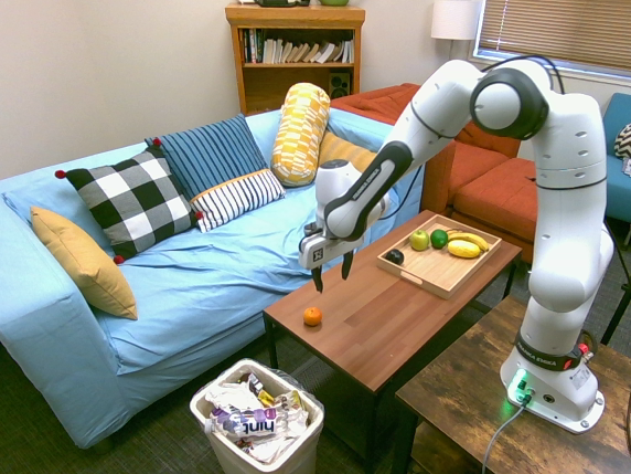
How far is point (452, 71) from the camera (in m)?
0.744
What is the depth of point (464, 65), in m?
0.741
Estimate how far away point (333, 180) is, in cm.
98.9
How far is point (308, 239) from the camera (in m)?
1.053
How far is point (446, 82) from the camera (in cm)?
75.3
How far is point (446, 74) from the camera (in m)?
0.752
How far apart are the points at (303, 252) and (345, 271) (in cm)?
17.9
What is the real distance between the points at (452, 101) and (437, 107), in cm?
2.9
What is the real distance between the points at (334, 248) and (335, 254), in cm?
2.2
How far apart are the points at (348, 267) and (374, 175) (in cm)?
39.9
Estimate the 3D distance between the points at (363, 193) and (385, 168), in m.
0.071
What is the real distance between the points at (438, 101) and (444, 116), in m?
0.029
